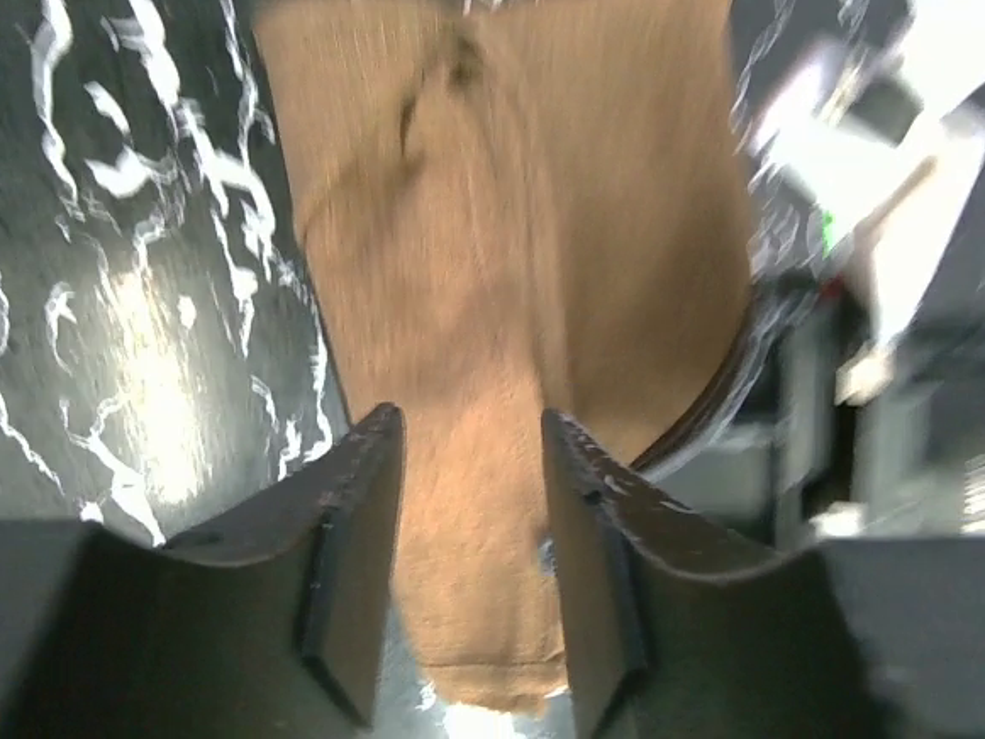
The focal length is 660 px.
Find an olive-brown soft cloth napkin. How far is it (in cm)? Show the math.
Location: (523, 209)
Opposite edges: (495, 12), (546, 693)
Span in pixels = √((546 − 495)² + (693 − 12)²) = 683 px
True span ≈ 24.6 cm
Distance from the camera = focal length × true span ÷ span in pixels = 660 × 24.6 ÷ 683 = 23.8 cm
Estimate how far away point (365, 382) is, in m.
0.230
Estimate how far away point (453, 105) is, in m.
0.221
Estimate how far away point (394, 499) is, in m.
0.128
